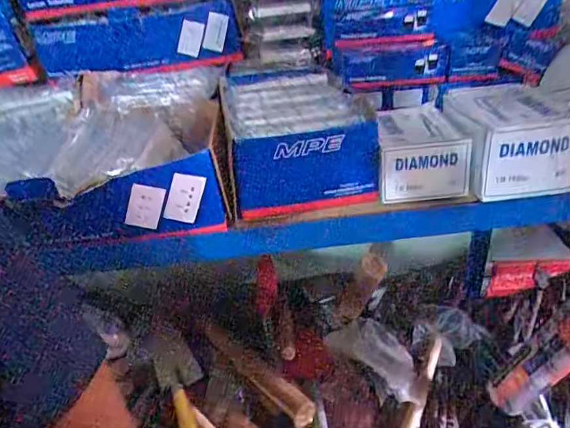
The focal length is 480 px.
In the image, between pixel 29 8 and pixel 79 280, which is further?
pixel 29 8

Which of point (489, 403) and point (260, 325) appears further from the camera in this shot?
point (260, 325)

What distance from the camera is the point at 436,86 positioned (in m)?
0.569

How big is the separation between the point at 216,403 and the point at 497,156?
0.616 m

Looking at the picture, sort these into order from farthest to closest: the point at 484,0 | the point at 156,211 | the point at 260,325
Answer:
the point at 260,325 > the point at 484,0 > the point at 156,211

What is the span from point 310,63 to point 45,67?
0.359 m

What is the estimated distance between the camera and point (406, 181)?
1.525 feet

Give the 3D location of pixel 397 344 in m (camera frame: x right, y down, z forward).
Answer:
(0.199, 0.232, 0.848)

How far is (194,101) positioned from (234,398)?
0.512 m

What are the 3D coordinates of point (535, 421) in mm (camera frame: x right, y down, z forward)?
(390, 322, 742)

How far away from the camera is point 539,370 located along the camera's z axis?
700 millimetres

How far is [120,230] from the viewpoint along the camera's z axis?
44.1 cm

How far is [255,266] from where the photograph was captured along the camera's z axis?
2.696 feet

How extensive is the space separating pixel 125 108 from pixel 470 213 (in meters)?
0.396

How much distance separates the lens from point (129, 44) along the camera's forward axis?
67.1 centimetres

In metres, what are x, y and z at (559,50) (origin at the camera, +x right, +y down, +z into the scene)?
(0.318, -0.189, 0.553)

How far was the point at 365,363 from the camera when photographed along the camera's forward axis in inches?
30.78

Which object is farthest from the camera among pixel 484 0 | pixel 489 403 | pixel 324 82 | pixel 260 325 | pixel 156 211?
pixel 260 325

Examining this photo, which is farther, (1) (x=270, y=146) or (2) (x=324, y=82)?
(2) (x=324, y=82)

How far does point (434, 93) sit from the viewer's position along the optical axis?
1.887 ft

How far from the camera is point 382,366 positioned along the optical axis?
2.546ft

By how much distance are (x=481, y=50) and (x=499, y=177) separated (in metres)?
0.206

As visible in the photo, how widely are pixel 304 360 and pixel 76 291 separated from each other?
0.469m
